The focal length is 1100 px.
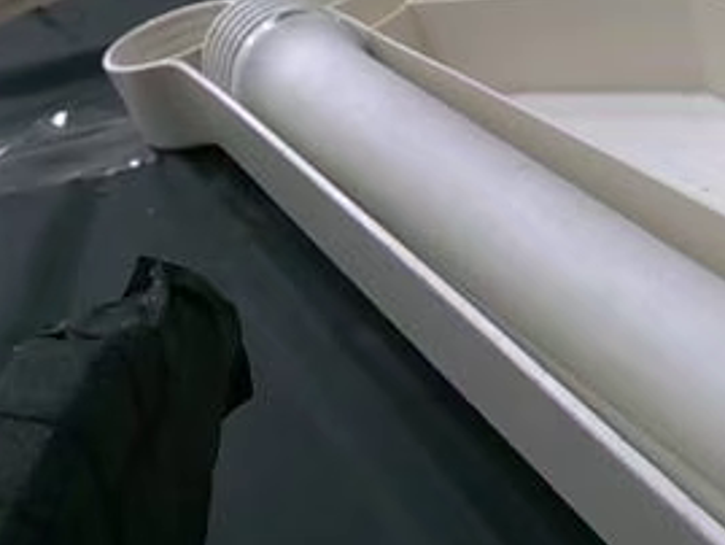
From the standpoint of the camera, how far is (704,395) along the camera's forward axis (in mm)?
174

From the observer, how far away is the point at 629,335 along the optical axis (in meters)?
0.191

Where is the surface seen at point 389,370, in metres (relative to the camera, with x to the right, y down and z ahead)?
(0.007, 0.024, 0.267)

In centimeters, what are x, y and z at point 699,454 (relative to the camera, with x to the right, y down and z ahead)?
(5.4, 2.9, 17.2)

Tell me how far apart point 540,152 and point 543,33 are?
0.085 m

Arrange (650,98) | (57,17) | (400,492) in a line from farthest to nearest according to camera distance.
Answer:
(57,17) → (650,98) → (400,492)

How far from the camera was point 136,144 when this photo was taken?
1.403 feet

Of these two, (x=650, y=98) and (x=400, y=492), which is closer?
(x=400, y=492)

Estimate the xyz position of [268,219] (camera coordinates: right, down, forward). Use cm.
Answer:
(-2.8, -1.6, 34.7)

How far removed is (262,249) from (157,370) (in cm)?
24.7

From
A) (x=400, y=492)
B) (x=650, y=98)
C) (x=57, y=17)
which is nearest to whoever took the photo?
(x=400, y=492)

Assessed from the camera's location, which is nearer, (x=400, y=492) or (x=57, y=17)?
(x=400, y=492)

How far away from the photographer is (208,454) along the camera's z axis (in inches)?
3.89

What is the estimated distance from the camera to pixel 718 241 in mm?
209

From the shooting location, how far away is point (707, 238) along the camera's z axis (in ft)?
0.693

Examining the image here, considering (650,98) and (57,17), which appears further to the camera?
(57,17)

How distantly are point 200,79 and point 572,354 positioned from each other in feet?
0.675

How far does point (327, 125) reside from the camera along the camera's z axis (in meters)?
0.302

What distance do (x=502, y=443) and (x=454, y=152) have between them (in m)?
0.071

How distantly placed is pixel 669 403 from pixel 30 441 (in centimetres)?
12.6

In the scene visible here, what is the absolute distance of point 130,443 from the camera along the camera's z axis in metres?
0.083

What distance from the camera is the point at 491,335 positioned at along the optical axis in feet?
0.679

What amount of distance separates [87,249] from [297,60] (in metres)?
0.095
